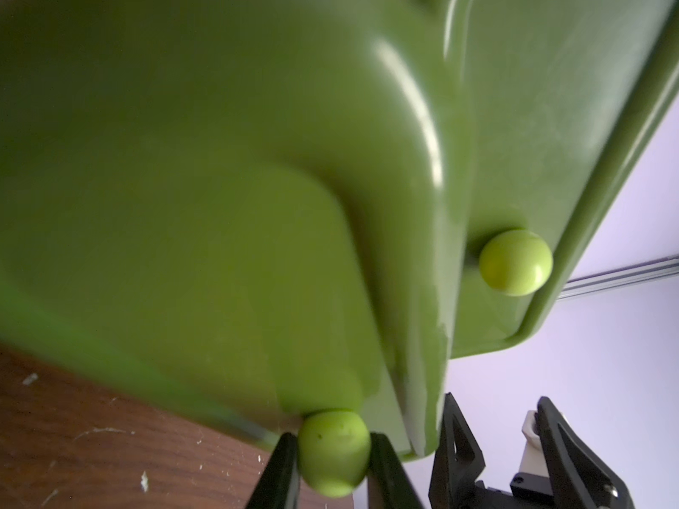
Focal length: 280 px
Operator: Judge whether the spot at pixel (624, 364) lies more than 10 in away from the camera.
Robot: Yes.
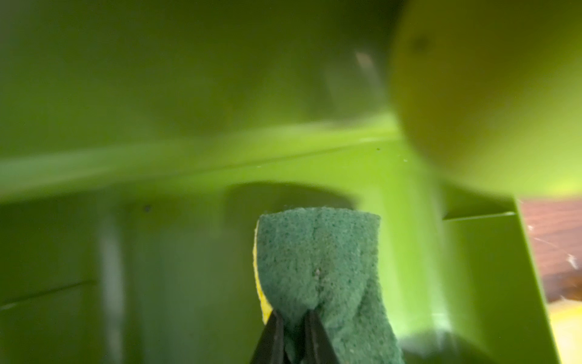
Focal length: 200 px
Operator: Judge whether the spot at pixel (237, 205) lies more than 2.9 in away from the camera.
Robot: Yes.
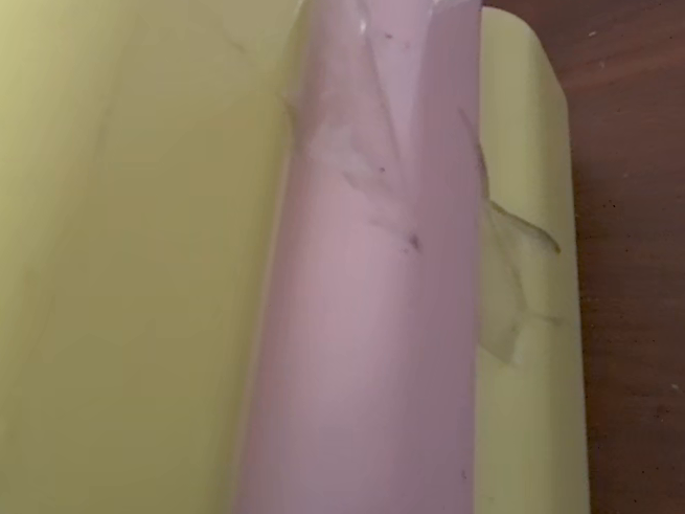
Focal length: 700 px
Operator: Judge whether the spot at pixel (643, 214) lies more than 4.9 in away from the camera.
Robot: Yes.
